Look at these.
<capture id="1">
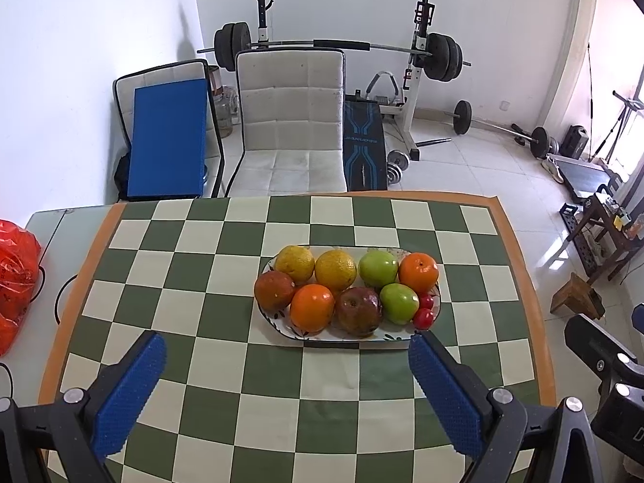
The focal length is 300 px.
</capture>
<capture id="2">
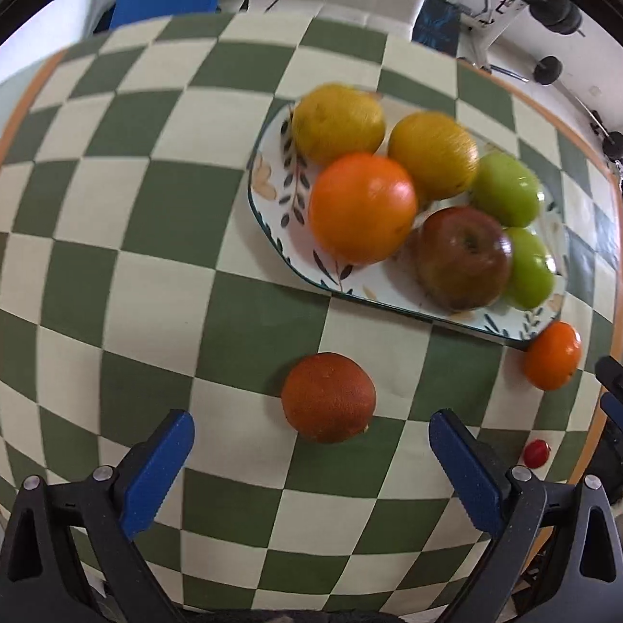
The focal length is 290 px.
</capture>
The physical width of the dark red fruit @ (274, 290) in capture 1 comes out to 0.05m.
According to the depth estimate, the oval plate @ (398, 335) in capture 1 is 0.38m from the camera.
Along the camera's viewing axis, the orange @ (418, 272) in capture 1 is 0.39m out.
